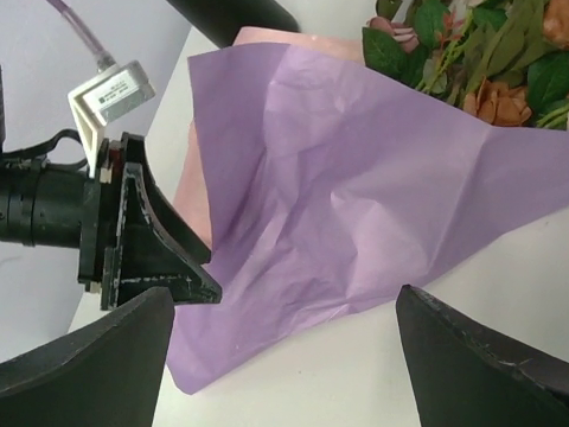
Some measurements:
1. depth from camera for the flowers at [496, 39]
Roughly 33.7cm from the viewpoint.
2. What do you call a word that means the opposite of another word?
an antonym
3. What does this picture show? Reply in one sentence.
A black robot gripper is beside a creased sheet of wrapping material on a white surface, with artificial-looking flowers and leaves nearby.
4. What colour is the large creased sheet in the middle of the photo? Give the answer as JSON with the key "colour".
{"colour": "purple"}
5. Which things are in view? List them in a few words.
robot gripper, creased sheet, flowers, leaves, cable
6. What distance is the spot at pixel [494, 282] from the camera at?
34.3cm or so.
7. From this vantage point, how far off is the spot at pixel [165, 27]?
The spot at pixel [165, 27] sits about 87.6cm away.
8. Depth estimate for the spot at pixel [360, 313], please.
Looks like 40.7cm.
